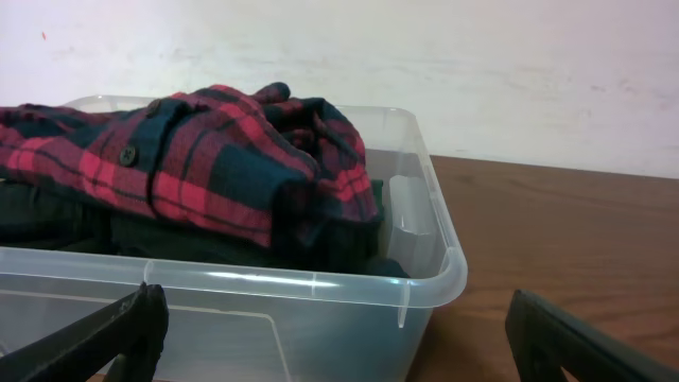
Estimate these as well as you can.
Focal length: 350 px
<question>Say whether I should move up or down, in my camera's view, to point at the plaid cloth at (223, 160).</question>
<answer>Up.</answer>
<question>Do you know how far the fingertips are from the container at (286, 325)?</question>
<answer>Approx. 10.5 centimeters.</answer>
<question>The plaid cloth: how far in front of the fingers, along the direction the hand points?</question>
<answer>Approx. 8.2 centimeters.</answer>
